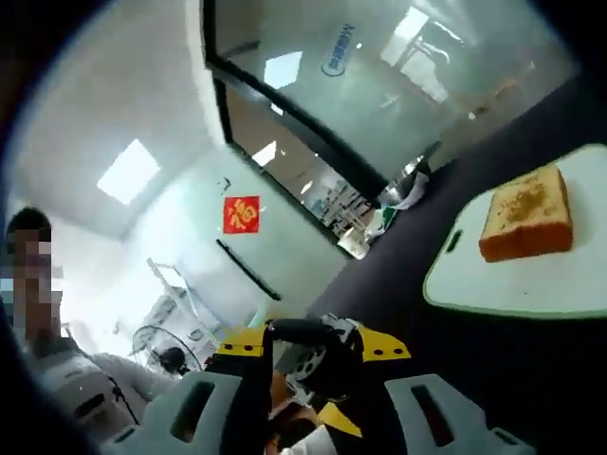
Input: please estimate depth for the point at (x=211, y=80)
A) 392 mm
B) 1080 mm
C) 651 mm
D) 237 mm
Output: B
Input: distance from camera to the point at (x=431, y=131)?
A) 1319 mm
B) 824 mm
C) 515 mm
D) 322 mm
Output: C
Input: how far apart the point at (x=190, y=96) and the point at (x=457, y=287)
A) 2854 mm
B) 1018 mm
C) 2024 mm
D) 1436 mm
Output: C
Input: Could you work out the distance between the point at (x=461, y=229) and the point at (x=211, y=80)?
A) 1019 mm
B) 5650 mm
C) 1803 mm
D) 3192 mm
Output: C
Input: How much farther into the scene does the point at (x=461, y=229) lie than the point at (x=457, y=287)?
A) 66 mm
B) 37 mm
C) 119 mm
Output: A
